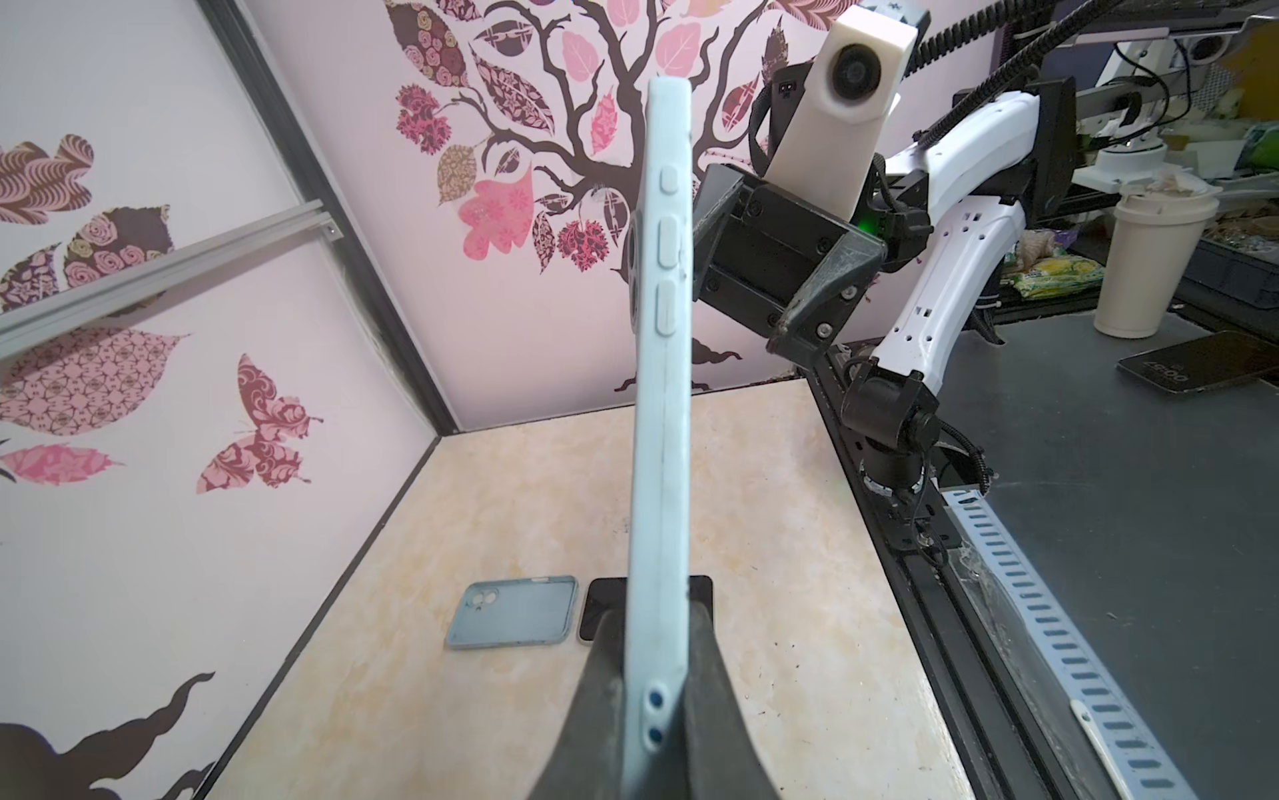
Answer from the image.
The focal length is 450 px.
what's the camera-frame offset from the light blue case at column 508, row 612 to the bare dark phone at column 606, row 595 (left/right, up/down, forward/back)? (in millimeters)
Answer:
120 millimetres to the right, 28 millimetres up, 21 millimetres back
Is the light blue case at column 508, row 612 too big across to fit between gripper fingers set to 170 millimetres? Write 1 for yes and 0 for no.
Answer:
0
